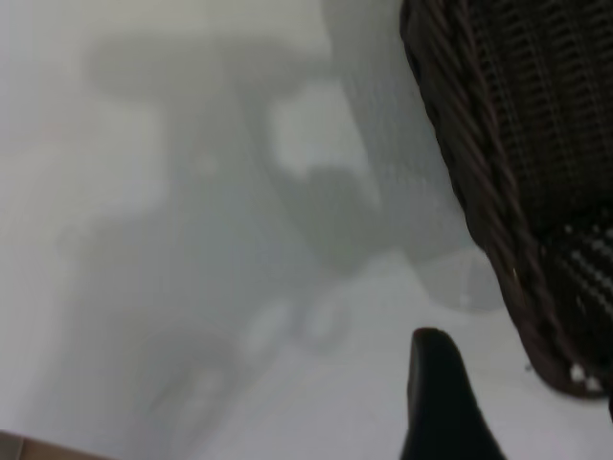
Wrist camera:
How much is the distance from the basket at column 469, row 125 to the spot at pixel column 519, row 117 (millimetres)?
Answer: 116 millimeters
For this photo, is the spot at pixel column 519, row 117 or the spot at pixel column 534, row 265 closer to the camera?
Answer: The spot at pixel column 534, row 265
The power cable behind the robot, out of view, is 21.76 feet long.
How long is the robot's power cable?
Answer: 21.76 feet
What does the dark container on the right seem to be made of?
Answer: It seems to be made of woven wicker or wicker-like plastic strands.
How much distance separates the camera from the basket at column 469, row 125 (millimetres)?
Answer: 197 millimeters
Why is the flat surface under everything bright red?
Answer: It isn't red; the surface is a pale whitish grey with soft shadows across it.
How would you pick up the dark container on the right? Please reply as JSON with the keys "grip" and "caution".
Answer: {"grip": "pinch the raised rim", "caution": "lift slowly and keep it level so anything inside stays put"}
